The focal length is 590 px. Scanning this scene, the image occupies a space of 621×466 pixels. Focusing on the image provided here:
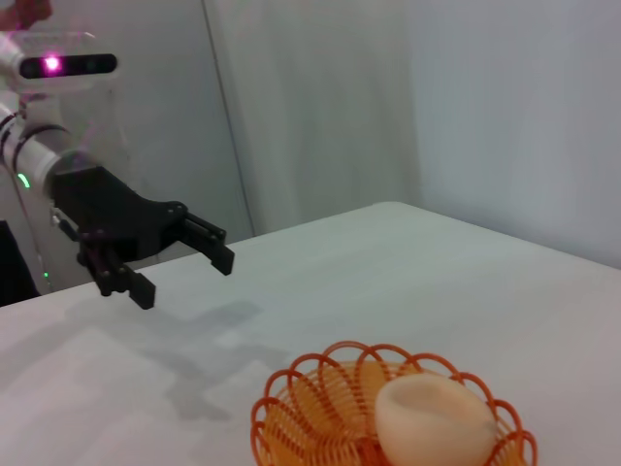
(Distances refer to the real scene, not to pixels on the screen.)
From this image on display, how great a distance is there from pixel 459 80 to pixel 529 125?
13.4cm

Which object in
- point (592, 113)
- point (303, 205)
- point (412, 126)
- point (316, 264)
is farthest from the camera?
point (303, 205)

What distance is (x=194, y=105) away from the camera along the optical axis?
1.982 m

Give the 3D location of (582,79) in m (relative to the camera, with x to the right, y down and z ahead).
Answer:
(0.265, -0.155, 0.593)

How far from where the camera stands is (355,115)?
1143 mm

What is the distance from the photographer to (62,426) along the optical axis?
459 millimetres

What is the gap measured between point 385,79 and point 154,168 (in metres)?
1.186

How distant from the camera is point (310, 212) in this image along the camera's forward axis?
1502 millimetres

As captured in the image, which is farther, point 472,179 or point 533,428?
point 472,179

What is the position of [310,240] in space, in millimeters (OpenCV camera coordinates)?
(-10, 8, 806)

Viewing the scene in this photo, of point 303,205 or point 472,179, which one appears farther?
point 303,205

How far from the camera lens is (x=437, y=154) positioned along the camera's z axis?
2.818ft

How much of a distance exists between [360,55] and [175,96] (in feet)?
3.442

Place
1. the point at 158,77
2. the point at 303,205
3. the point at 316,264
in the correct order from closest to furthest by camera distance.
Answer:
the point at 316,264
the point at 303,205
the point at 158,77

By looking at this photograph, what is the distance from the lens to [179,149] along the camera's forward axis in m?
2.002

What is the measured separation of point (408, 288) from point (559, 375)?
0.660ft

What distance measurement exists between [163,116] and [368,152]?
105.5 centimetres

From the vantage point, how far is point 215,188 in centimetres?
208.5

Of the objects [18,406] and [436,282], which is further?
[436,282]

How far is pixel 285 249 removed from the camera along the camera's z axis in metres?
0.788

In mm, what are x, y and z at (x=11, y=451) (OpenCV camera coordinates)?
(-226, 160, 436)

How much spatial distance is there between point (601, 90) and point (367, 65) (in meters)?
0.540

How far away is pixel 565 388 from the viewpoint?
42.2 centimetres
